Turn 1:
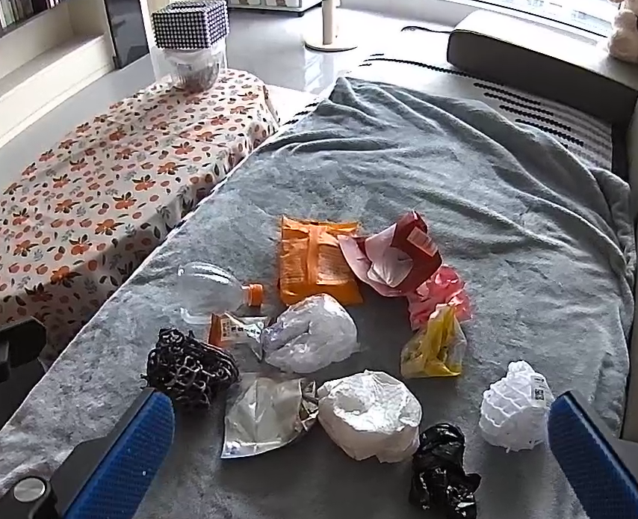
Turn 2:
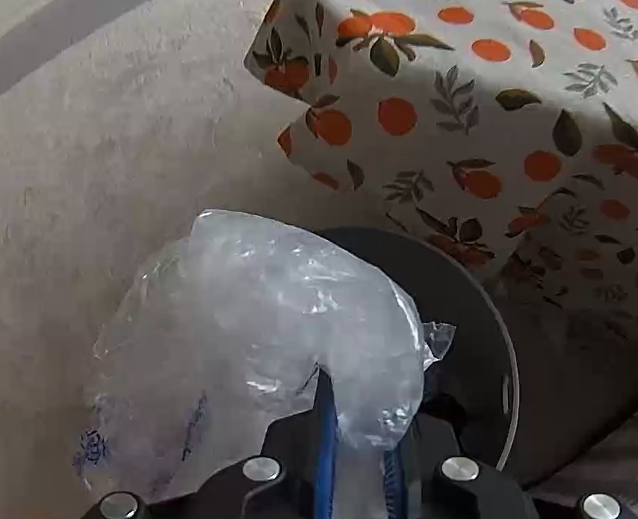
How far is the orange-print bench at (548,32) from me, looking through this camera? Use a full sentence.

The distance from the camera to the orange-print bench at (548,32) comes out to 21.7 centimetres.

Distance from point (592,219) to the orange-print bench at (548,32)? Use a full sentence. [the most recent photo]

The 3D distance between the orange-print bench at (548,32) and point (592,219) comes to 13.2 centimetres.

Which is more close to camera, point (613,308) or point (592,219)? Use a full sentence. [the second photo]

Between point (613,308) and point (592,219), the one more in the foreground is point (592,219).

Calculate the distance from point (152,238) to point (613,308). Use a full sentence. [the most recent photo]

distance from point (152,238) to point (613,308) is roughly 64.2 centimetres

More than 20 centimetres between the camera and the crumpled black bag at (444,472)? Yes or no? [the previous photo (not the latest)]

Yes.

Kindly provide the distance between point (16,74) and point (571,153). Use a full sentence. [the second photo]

The segment joining point (16,74) and point (571,153) has a length of 143.8 centimetres.

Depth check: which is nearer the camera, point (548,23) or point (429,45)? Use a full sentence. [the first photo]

Of point (548,23) and point (429,45), nearest the camera position is point (429,45).

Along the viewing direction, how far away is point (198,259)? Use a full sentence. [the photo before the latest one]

Looking through the camera, point (198,259) is about 72.5 centimetres away.

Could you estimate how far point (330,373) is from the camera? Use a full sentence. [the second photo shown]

The image puts point (330,373) at a depth of 10.1 centimetres.

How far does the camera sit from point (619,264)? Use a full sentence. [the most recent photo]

The distance from the camera to point (619,264) comes out to 30.6 centimetres.

